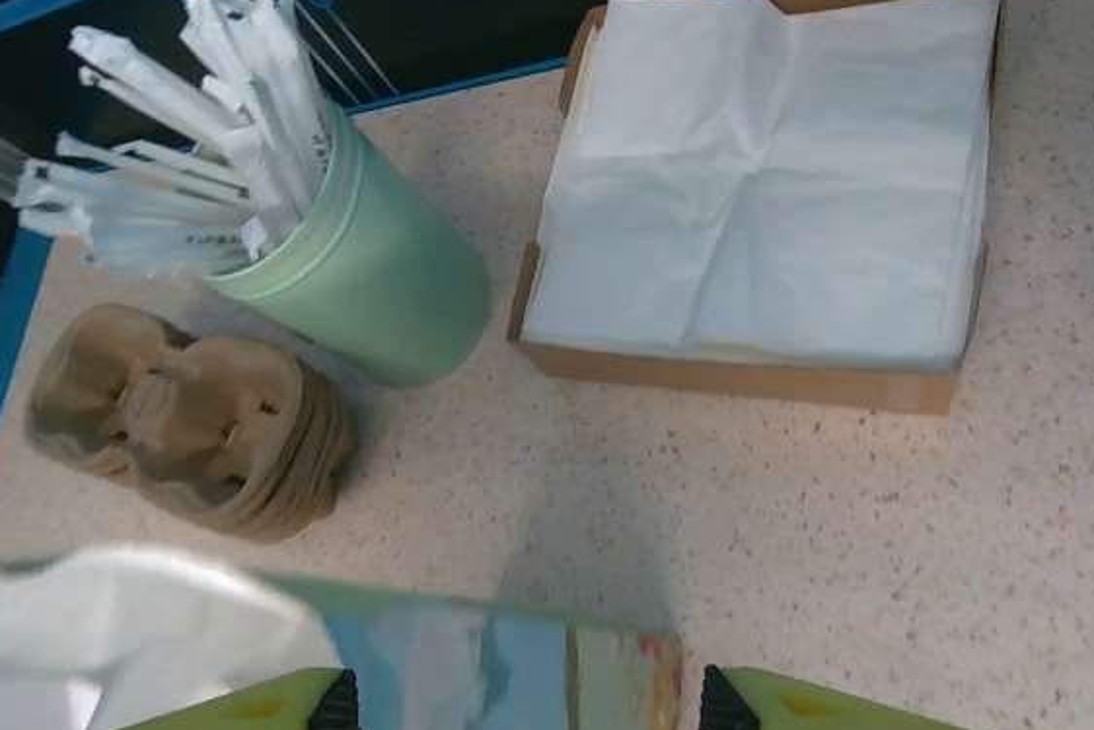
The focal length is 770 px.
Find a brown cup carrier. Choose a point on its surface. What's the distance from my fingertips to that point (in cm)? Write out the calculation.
Where the fingertips would meet: at (528, 705), depth: about 9.3 cm
Brown cup carrier: at (222, 429), depth: about 46.2 cm
Forward = object depth - fingertip depth = 46.2 - 9.3 = 36.9 cm
Right of the fingertips: about -18.0 cm
Down from the fingertips: about -3.1 cm
Total distance = sqrt(forward^2 + right^2 + down^2) = sqrt(36.9^2 + (-18.0)^2 + (-3.1)^2) = 41.2 cm
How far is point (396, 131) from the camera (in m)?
0.557
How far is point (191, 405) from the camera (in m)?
0.448
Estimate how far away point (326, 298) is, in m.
0.378
